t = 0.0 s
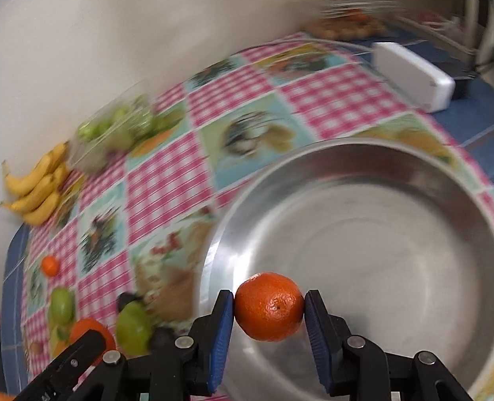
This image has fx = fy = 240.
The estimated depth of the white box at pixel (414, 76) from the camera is 205 millimeters.
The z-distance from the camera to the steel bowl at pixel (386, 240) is 166 millimeters.
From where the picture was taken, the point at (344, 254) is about 173 millimeters away.
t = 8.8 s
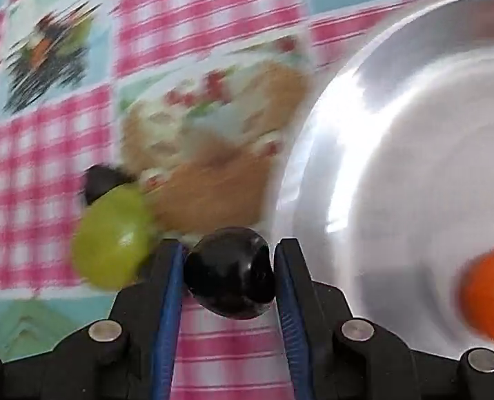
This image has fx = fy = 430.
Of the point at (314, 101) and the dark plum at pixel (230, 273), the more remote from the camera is the point at (314, 101).
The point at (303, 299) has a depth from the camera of 95 millimeters.
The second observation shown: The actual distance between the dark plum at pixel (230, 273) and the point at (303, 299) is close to 26 millimeters.
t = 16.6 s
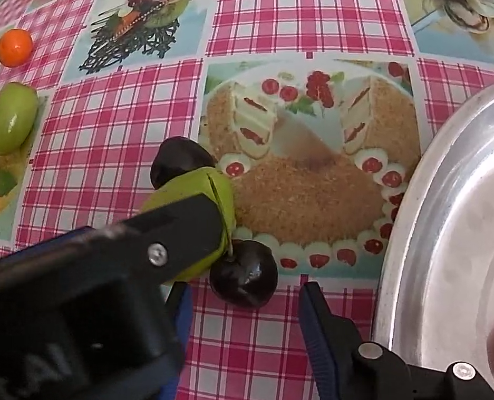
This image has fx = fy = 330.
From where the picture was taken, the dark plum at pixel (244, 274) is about 122 millimeters away.
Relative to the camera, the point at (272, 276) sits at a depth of 126 millimeters.
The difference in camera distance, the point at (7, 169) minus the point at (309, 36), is 27 millimeters.
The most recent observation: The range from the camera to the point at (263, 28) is 178 millimeters.
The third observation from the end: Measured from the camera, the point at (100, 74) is 370 millimeters away.
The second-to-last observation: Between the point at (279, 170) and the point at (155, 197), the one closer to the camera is the point at (279, 170).
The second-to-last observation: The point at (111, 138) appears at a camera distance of 238 millimeters.
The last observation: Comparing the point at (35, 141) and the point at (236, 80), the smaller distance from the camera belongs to the point at (236, 80).
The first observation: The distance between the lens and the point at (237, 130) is 288 millimeters.
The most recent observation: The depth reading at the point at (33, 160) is 192 millimeters.
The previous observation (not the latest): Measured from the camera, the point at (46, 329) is 222 millimeters away.
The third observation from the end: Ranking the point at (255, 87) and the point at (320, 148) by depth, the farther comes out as the point at (255, 87).
